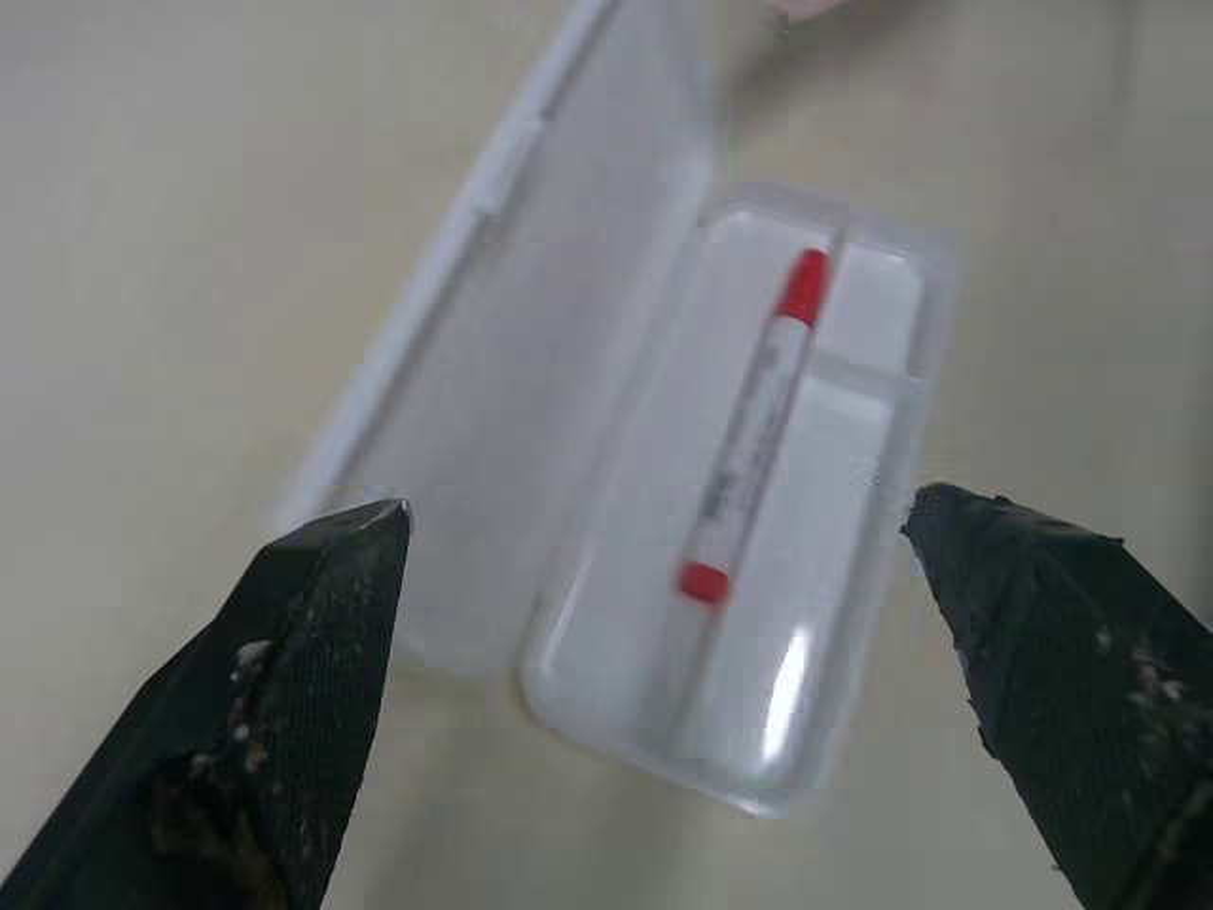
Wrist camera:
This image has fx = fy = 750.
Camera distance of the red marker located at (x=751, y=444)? 22.3 cm
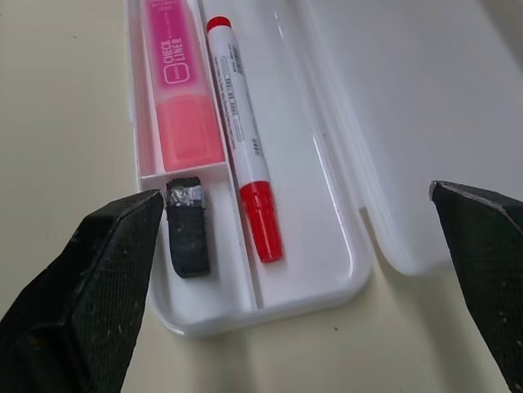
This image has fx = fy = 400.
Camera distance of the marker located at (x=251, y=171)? 17.4 cm
